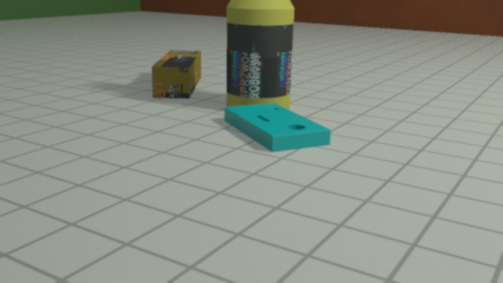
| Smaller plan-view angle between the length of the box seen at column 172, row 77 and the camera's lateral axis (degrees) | 89° |
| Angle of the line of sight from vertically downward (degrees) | 73° |
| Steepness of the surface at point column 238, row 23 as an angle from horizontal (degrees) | 89° |
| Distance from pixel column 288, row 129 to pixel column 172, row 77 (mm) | 175 mm |
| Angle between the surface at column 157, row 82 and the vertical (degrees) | 0° |
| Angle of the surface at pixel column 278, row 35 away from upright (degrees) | 0° |
